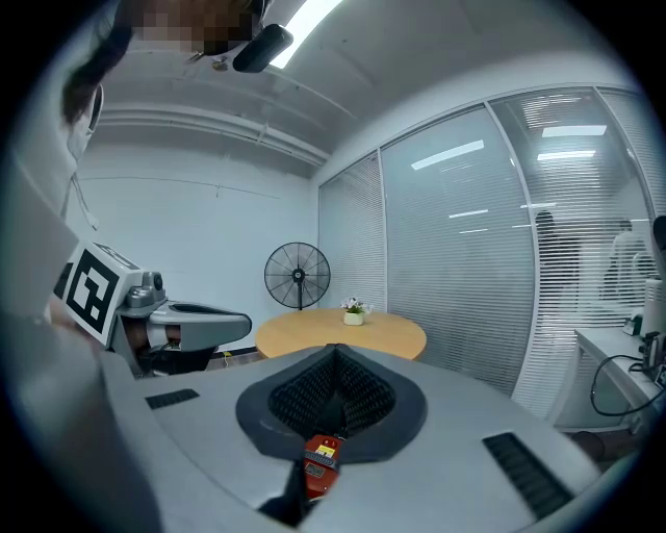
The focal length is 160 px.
In this picture, how far from the camera is the spot at <403, 265>?
1.23 m

Which of these two is further from the camera: the spot at <366, 170>, the spot at <432, 245>?
The spot at <366, 170>

The spot at <403, 265> and the spot at <327, 289>: distance?
1.05 m

Can you measure the spot at <432, 245> to the spot at <366, 170>?
1.07 m

Given the spot at <327, 289> and the spot at <408, 212>, return the one closer to the camera.
The spot at <408, 212>

What's the straight distance from the spot at <218, 203> over to the spot at <200, 225>?
0.34 m

What depth does the camera see the spot at <218, 203> at?
1.57 m

